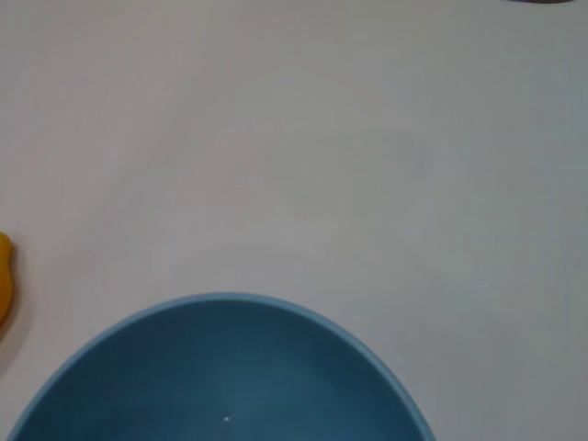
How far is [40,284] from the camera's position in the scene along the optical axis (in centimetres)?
33.6

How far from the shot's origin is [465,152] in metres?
0.327

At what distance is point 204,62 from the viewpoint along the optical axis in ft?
1.390

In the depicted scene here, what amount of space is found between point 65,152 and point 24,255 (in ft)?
0.276

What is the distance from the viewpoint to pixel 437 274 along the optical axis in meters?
0.287

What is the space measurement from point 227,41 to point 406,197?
20.6 centimetres

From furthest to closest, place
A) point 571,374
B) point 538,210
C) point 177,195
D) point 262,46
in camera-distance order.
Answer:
point 262,46, point 177,195, point 538,210, point 571,374

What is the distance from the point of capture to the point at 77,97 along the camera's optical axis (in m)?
0.430

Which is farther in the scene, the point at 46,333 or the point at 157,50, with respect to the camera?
the point at 157,50

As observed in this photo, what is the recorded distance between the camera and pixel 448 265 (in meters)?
0.289

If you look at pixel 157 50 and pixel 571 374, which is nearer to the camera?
pixel 571 374

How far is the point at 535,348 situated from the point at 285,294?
124 mm

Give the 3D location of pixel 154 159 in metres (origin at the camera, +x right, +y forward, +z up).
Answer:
(-0.098, 0.376, 0.042)

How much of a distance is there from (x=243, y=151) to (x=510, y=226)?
0.557 ft

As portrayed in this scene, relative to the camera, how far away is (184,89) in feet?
1.347

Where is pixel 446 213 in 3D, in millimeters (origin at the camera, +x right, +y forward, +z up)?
(80, 306, 5)

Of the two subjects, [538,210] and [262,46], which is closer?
[538,210]

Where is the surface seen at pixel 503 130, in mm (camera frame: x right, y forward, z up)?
(120, 331, 54)

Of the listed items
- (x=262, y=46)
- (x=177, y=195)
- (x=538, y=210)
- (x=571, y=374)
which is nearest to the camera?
(x=571, y=374)

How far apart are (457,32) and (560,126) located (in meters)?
0.106

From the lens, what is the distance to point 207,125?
0.384 metres

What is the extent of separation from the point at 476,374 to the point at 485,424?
0.072ft

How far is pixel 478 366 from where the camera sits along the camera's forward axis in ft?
0.845
